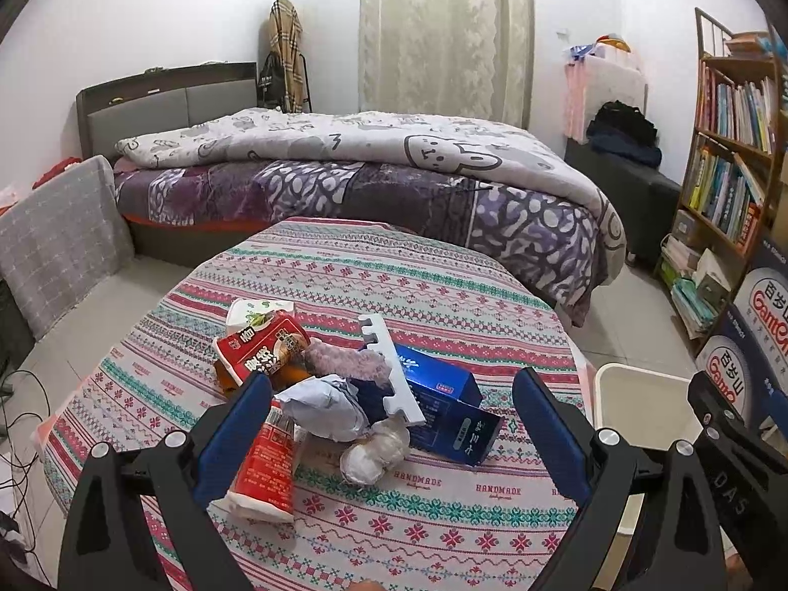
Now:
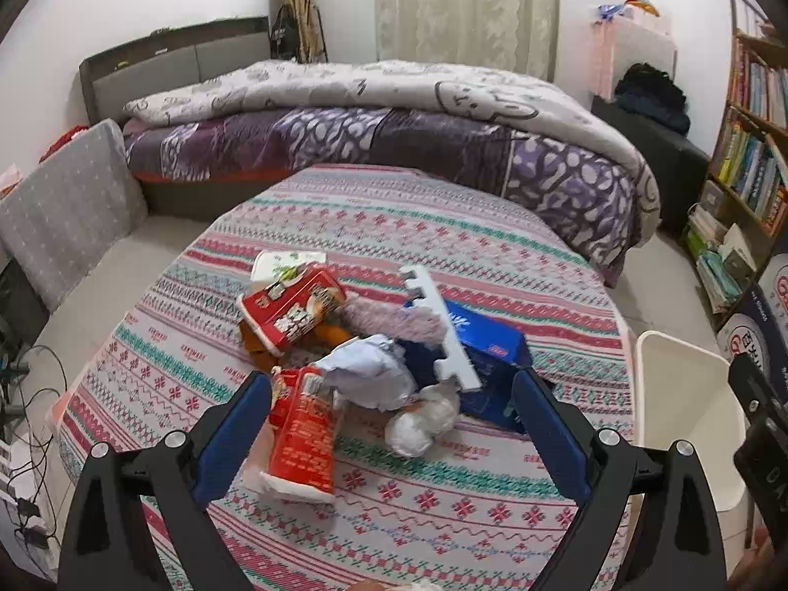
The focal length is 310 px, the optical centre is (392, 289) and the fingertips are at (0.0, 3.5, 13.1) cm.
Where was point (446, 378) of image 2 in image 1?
[393, 413]
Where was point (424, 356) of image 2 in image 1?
[374, 394]
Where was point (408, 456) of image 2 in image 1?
[361, 483]
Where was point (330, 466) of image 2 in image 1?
[289, 488]
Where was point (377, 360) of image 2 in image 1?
[326, 393]
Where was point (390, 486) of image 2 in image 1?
[346, 511]
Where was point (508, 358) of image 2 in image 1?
[455, 395]
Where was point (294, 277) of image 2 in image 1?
[263, 323]
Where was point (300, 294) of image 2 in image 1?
[268, 338]
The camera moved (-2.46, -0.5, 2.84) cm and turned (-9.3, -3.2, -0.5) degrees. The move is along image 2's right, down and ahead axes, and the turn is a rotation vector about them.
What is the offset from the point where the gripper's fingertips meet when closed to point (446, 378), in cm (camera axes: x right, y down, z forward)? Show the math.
Same point in image 1: (393, 413)
Lens distortion: too large to triangulate
Estimated depth: about 22.2 cm
Right of the camera: about 4.0 cm
Down from the camera: about 6.6 cm
From the fingertips = (right, down, depth) - fingertips = (4.0, 6.6, 22.2) - (0.0, 3.5, 13.1) = (4.0, 3.1, 9.1) cm
Between the fingers? no
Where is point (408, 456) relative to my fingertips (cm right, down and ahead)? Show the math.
Same point in image 1: (361, 483)
Lens distortion: too large to triangulate
Estimated depth: about 21.1 cm
Right of the camera: about 1.2 cm
Down from the camera: about 12.7 cm
From the fingertips = (right, down, depth) - fingertips = (1.2, 12.7, 21.1) - (0.0, 3.5, 13.1) = (1.2, 9.2, 8.0) cm
Between the fingers? no
